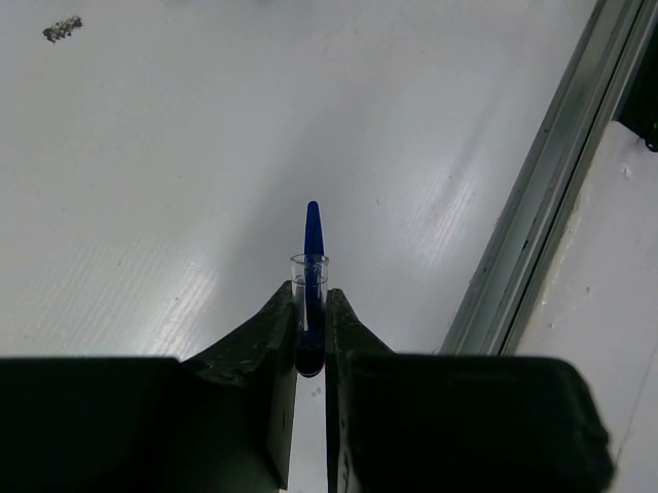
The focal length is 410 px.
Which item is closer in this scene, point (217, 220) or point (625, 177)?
point (217, 220)

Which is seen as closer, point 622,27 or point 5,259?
point 5,259

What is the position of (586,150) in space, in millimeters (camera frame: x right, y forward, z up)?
(258, 400, 100)

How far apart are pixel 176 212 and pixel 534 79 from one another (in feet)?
1.162

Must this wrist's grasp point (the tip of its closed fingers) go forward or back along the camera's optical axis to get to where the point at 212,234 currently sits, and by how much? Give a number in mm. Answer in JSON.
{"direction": "forward", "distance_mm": 162}

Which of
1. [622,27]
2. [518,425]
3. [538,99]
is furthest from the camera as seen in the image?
[622,27]

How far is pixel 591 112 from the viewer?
406 millimetres

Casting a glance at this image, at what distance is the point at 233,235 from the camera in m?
0.315

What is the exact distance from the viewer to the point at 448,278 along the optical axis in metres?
0.355

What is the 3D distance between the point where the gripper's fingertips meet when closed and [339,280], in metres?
0.184

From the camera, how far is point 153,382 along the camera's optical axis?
0.118ft

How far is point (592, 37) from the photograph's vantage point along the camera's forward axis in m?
0.412

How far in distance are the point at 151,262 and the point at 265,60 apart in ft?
0.612

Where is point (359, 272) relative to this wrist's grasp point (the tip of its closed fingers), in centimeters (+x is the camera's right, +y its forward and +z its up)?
(3.1, 18.7, -0.2)

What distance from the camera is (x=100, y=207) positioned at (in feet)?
0.968

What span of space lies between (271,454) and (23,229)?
29.2 centimetres

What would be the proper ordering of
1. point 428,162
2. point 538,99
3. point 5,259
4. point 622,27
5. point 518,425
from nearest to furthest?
point 518,425 < point 5,259 < point 428,162 < point 538,99 < point 622,27

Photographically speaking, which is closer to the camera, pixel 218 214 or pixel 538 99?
pixel 218 214

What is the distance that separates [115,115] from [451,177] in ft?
0.919

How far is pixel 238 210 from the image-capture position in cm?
31.8

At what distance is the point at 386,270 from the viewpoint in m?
0.342

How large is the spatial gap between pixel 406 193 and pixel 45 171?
0.916 feet

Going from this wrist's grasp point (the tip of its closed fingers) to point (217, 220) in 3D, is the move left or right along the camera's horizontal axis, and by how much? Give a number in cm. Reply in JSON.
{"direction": "left", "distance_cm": 8.1}

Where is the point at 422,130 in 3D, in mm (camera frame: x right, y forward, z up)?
(83, 358, 106)

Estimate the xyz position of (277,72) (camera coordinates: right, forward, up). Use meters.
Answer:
(-0.043, 0.332, 0.147)

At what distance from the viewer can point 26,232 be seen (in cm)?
28.3

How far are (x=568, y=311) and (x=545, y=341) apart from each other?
0.122ft
